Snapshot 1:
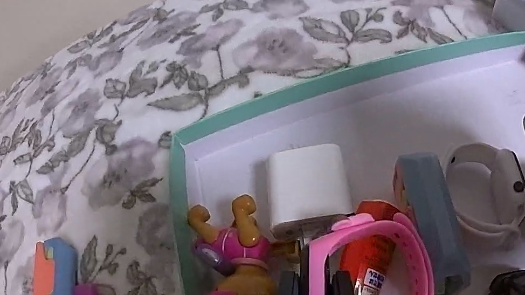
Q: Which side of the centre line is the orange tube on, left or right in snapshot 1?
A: right
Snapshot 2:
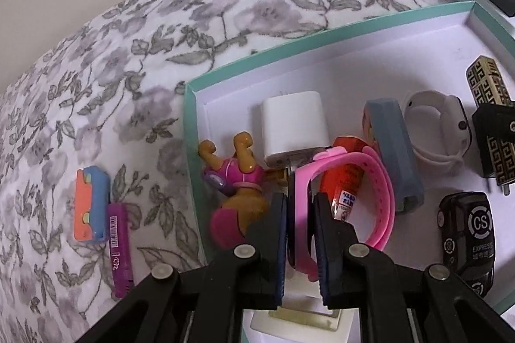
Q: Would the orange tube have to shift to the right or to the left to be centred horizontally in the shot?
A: left
